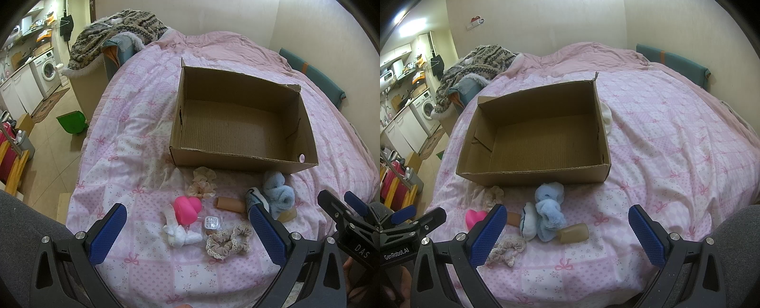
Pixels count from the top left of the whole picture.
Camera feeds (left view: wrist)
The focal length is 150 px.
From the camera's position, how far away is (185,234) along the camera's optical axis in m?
0.188

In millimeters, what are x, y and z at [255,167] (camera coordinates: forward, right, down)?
(246, 122, 11)

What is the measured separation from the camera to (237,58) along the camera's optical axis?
89.7cm

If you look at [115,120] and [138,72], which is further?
[138,72]

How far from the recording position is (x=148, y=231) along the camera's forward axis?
20.4 centimetres

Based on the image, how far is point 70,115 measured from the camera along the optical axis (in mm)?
772

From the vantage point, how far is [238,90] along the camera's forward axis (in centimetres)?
29.5

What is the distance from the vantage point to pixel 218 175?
0.913 ft

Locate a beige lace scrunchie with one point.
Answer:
(228, 241)

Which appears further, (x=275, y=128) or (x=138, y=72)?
(x=138, y=72)

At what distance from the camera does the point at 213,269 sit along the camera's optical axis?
0.538 ft

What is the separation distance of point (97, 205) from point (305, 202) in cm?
41.2

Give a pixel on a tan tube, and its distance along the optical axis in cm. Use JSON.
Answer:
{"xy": [229, 204], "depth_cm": 24.2}

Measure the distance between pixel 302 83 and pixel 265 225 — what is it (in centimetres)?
118.3

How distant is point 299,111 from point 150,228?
393 mm

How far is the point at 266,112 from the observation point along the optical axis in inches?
13.55

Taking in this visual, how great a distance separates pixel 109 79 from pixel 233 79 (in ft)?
1.648

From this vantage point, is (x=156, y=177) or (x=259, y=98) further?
(x=259, y=98)

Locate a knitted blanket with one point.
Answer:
(114, 31)

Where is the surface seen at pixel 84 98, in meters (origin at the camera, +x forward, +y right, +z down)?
(0.687, -0.658, -0.398)

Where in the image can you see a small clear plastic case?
[211, 224]

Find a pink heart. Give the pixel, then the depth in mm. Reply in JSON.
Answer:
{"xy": [188, 210], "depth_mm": 201}

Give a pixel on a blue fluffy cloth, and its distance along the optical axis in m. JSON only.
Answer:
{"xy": [280, 192], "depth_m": 0.201}
